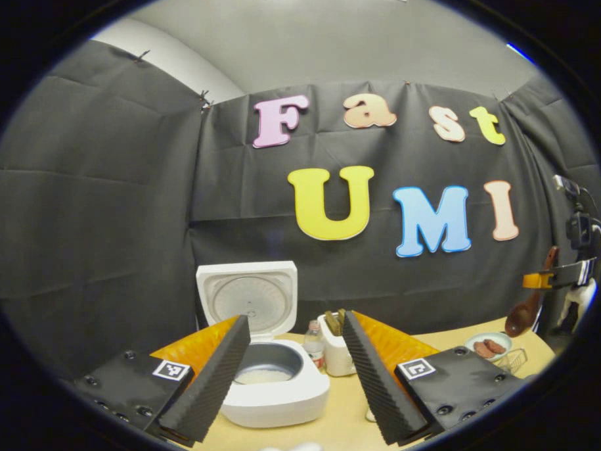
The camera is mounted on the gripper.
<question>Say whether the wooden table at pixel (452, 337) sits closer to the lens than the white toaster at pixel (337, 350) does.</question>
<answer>nope</answer>
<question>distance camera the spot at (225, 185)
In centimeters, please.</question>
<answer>101.7 centimeters</answer>
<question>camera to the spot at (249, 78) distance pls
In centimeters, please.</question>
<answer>223.7 centimeters</answer>
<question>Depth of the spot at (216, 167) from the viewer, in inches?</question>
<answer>41.0 inches</answer>
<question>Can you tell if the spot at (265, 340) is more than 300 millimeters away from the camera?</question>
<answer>yep</answer>
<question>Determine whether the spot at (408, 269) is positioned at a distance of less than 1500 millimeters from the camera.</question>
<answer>yep</answer>
